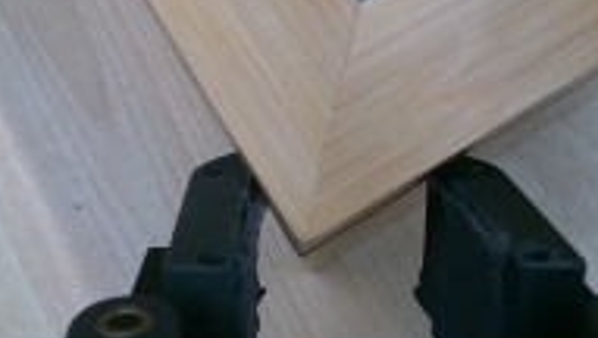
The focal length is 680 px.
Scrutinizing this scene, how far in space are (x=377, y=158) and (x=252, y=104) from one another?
0.022m

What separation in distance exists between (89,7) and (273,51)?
4.09 inches

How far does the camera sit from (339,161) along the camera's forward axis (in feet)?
0.359

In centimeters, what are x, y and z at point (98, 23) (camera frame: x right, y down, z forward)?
(-5.8, -4.2, 19.5)

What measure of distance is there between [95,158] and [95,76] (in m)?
0.024

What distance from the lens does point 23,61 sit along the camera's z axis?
7.62 inches

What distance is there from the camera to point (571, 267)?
0.240 ft

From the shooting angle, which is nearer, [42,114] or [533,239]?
[533,239]

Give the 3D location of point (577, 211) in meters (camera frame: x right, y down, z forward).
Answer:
(0.073, 0.011, 0.180)

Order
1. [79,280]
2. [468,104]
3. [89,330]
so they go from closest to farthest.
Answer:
[89,330] → [468,104] → [79,280]

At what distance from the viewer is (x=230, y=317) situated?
0.245 feet

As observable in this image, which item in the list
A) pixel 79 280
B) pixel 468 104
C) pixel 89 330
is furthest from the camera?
pixel 79 280

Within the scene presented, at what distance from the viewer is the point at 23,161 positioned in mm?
189

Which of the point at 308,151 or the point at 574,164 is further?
the point at 574,164

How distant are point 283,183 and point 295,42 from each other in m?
0.024

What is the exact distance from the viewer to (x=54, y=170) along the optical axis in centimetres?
18.8

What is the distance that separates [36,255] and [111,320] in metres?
0.126

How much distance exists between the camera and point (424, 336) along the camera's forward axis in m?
0.176

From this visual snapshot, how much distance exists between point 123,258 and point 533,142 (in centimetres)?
11.4

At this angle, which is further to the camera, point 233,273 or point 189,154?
point 189,154

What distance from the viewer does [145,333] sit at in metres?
0.068

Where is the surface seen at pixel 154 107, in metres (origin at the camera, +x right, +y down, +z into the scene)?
(-0.040, -0.017, 0.190)

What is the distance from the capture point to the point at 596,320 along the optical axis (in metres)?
0.070
